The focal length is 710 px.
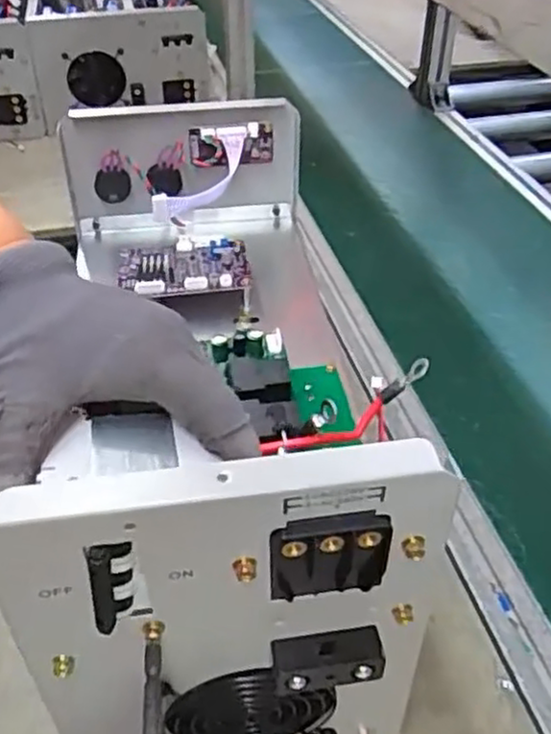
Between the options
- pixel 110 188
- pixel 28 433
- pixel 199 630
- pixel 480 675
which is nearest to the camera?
pixel 28 433

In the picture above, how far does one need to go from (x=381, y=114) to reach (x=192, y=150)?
0.78 metres

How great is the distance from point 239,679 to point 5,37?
967 millimetres

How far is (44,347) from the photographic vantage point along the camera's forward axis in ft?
0.98

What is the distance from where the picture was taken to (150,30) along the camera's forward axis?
102.9cm

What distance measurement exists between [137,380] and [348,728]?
25.8 cm

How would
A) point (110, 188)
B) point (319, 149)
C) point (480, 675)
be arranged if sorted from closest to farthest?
point (480, 675) < point (110, 188) < point (319, 149)

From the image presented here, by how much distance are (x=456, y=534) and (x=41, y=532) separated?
0.40 metres

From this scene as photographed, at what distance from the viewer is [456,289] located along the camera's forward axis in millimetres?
798

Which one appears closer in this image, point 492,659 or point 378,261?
point 492,659

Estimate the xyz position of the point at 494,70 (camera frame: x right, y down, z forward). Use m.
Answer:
(0.430, -0.582, 1.356)

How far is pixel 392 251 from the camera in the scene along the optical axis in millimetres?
866

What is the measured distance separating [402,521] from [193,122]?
352 millimetres

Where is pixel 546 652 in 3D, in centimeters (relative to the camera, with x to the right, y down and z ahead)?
(18.7, 19.6, 50.7)

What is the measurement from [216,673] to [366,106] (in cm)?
109.7

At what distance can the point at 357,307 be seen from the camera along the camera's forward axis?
774 mm

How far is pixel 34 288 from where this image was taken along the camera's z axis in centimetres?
31.0

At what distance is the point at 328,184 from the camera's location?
96.8 cm

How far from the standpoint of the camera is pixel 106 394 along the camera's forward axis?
30.1 cm

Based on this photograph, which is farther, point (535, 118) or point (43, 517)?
point (535, 118)

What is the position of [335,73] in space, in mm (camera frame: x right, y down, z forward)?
(113, -553, 1297)

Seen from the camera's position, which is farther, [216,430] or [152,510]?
[216,430]

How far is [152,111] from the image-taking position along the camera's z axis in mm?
512
